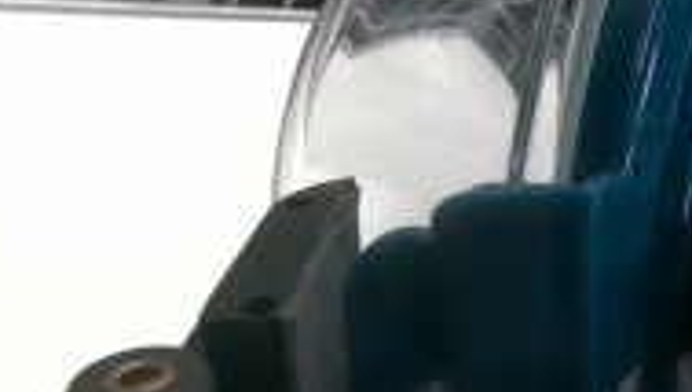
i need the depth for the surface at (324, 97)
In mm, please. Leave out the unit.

157

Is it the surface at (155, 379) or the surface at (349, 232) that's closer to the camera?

surface at (155, 379)

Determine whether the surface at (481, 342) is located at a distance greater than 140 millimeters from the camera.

no

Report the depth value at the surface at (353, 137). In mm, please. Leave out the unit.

144

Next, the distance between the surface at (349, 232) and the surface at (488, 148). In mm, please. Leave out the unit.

22

